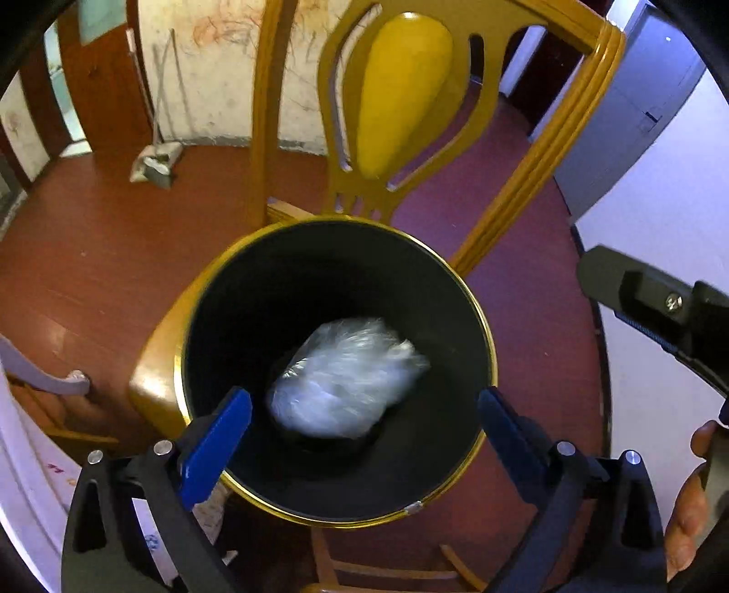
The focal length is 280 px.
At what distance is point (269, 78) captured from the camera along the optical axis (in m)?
0.27

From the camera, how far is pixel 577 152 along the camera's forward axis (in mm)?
1405

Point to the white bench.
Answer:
(18, 479)

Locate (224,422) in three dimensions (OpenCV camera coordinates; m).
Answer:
(-0.047, 0.039, 0.082)

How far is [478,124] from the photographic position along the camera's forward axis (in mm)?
255

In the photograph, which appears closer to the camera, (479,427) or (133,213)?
(479,427)

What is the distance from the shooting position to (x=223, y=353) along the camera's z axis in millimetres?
225

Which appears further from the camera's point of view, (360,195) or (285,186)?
(285,186)

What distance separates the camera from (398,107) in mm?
272

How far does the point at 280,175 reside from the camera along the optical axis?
1.14 m

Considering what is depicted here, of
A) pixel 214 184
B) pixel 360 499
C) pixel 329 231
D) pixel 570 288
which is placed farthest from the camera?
pixel 570 288

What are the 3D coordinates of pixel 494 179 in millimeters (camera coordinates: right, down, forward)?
(800, -784, 1451)

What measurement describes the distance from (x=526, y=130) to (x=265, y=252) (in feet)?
10.08

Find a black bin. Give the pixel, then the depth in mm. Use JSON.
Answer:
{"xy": [456, 283], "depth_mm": 235}

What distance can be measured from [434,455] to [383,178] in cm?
34.3

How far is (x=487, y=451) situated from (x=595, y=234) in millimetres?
1486

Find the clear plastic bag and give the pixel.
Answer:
(346, 379)

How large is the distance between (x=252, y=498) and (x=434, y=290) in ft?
0.74

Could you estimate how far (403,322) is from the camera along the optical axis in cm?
30.8

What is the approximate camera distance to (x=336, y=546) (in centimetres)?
61.9
